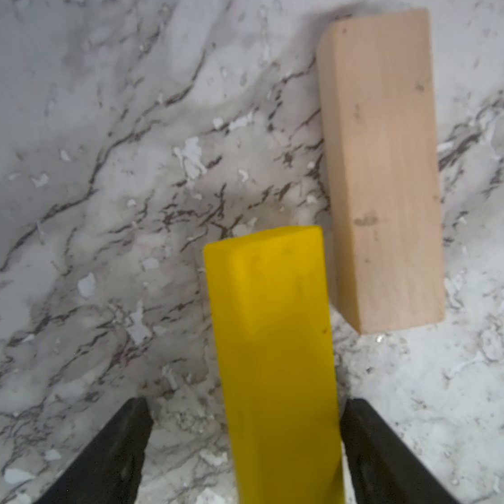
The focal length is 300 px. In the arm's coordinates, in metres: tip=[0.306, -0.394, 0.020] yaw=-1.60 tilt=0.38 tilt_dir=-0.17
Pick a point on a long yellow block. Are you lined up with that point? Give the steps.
Long yellow block: pixel (287, 422)
Where the gripper would land: (242, 410)
Offset right in the picture ≈ 0.010 m
Offset up in the picture ≈ 0.012 m (measured in the arm's xy plane; from this camera angle, the point appears below the landing spot)
Picture right, in the arm's axes = (cos(yaw), sin(yaw)) = (cos(-1.60), sin(-1.60)) = (-0.029, -1.000)
Picture up, in the arm's axes = (-sin(yaw), cos(yaw)) = (1.000, -0.029)
Move = offset right * picture right + offset up * picture up = 0.010 * (-0.029, -1.000) + 0.012 * (1.000, -0.029) = (0.012, -0.010) m
Goal = tip + move = (0.306, -0.394) + (0.012, -0.010) = (0.318, -0.404) m
Distance to move = sqrt(0.012^2 + (-0.010)^2) = 0.016 m
Lined up (within 0.02 m)? 0.016 < 0.02, so yes
